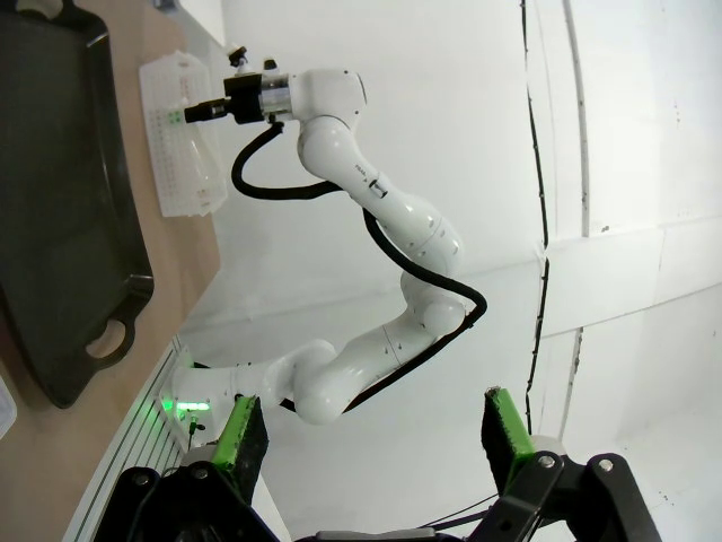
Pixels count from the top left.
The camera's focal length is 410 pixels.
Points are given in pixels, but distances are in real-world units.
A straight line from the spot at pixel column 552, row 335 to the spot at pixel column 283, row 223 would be 132 cm long.
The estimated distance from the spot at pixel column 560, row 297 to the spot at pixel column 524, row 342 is 27 cm.
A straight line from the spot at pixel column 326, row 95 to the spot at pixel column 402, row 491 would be 196 cm long.
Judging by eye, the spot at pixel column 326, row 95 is 62 cm from the camera.
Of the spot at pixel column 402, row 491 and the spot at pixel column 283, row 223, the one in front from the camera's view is the spot at pixel column 283, row 223.
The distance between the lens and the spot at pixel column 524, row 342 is 176 cm.
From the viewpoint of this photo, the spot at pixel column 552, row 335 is 178 cm away.
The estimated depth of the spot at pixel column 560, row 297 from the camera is 172 cm.
